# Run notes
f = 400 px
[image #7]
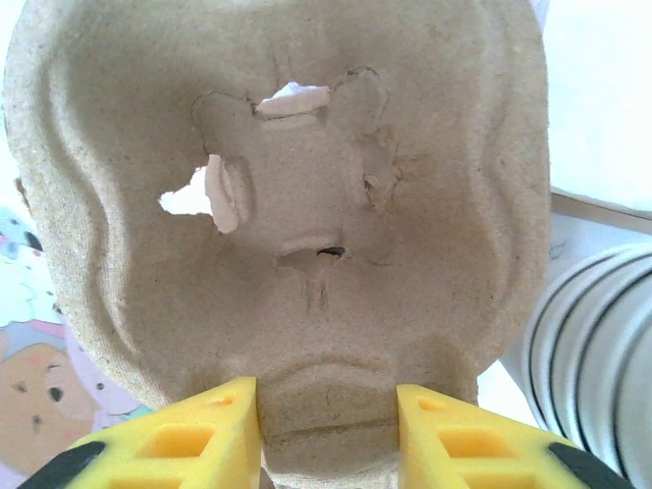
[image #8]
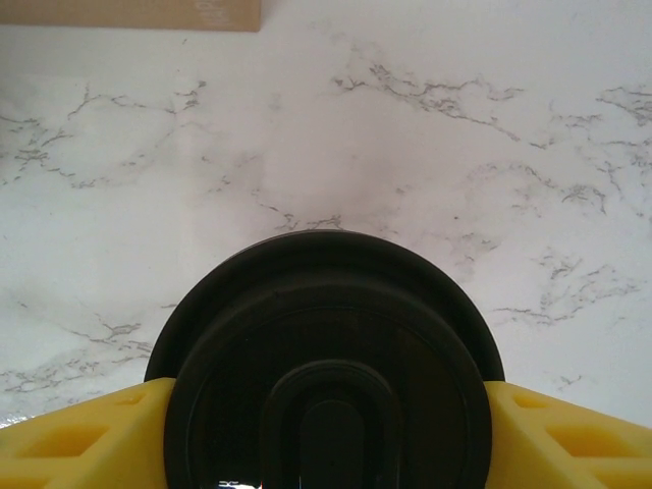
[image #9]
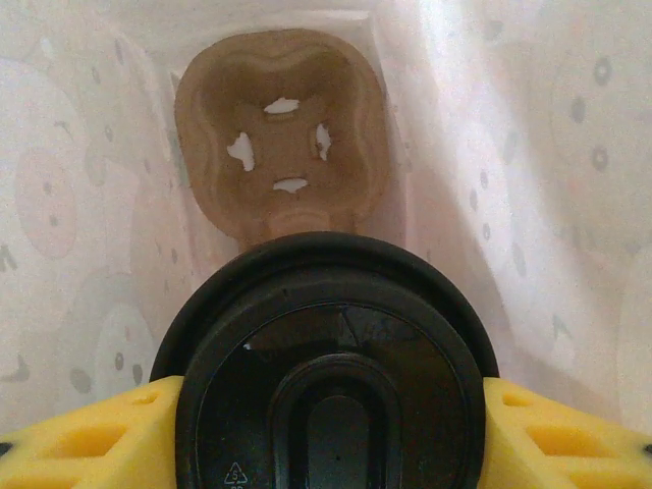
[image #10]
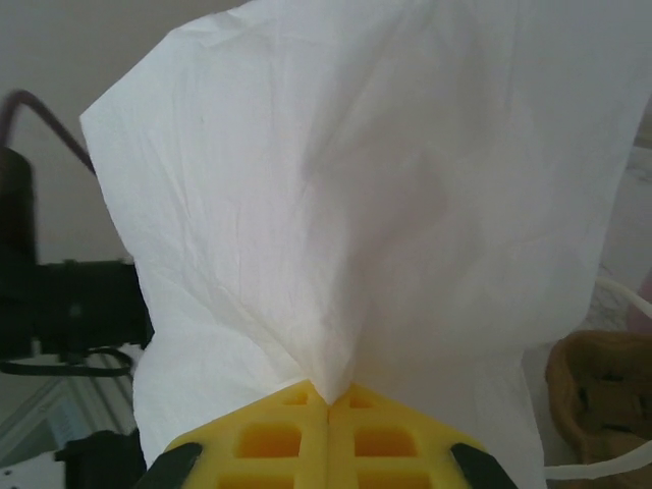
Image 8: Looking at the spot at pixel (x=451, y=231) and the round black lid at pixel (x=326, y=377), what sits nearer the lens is the round black lid at pixel (x=326, y=377).
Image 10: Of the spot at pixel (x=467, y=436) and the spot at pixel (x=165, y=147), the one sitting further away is the spot at pixel (x=165, y=147).
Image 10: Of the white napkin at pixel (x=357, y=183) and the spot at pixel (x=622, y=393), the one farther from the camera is the spot at pixel (x=622, y=393).
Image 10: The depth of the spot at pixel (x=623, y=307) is 44 cm.
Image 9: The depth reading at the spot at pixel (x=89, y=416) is 7 cm.
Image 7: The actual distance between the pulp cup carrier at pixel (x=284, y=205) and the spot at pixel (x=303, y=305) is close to 3 cm.
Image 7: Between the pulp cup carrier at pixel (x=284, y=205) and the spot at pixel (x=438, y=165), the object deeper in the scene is the pulp cup carrier at pixel (x=284, y=205).
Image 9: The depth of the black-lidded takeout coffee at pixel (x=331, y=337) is 8 cm.
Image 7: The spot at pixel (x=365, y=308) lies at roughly 11 cm from the camera.
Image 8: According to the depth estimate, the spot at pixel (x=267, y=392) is 8 cm from the camera.
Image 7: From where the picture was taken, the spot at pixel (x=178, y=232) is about 10 cm away.
